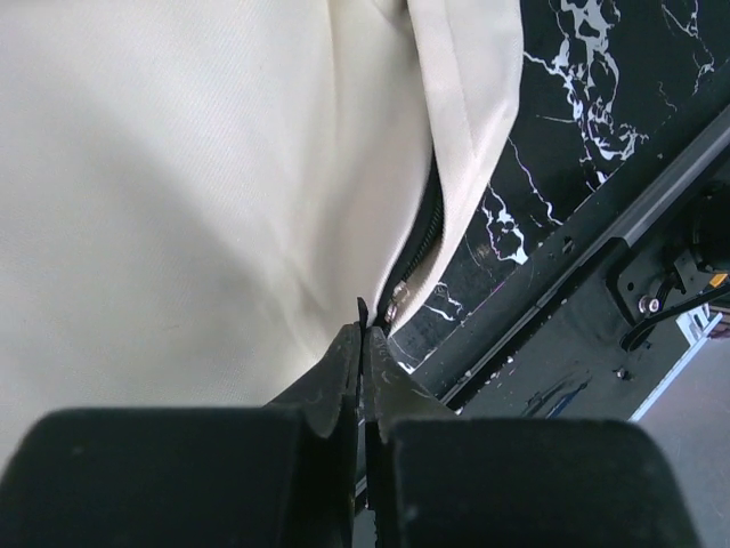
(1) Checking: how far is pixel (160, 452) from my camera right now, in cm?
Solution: about 3 centimeters
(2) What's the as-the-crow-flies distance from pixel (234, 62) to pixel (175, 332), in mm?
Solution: about 127 millimeters
